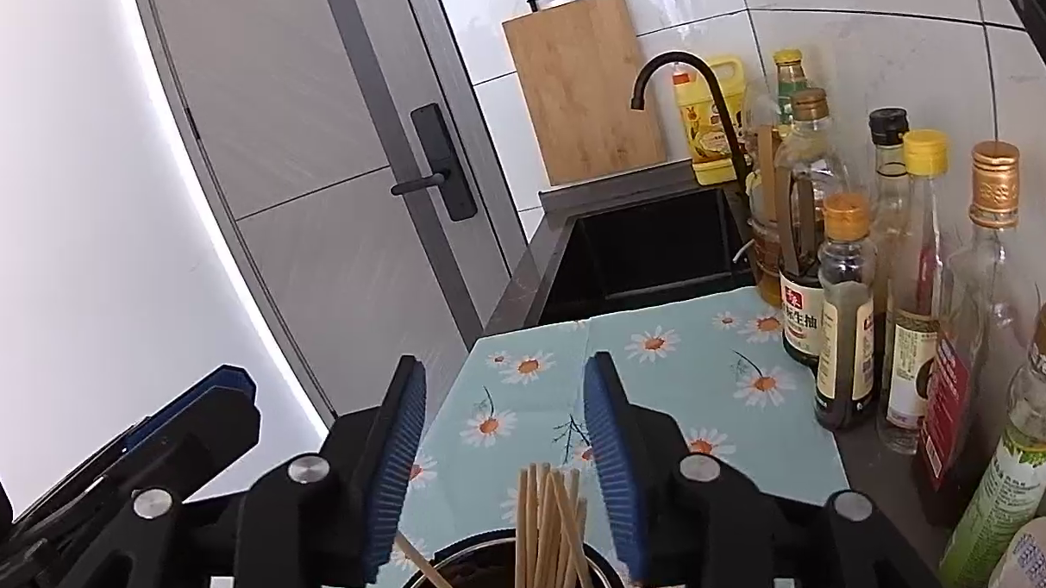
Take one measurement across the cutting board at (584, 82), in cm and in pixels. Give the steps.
Actual span ~ 36.1 cm
Opposite edges: (561, 3), (612, 173)
Span in the image = sqrt((612 - 561)**2 + (173 - 3)**2) = 177 px
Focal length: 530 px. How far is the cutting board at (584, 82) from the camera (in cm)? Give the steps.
Depth = focal length * actual span / span in the image = 530 * 36.1 / 177 = 108.1 cm
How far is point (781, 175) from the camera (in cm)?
40.2
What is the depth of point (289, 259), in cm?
146.4
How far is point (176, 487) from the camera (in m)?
0.104
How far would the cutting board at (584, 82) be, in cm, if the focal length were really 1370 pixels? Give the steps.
Depth = focal length * actual span / span in the image = 1370 * 36.1 / 177 = 279.4 cm
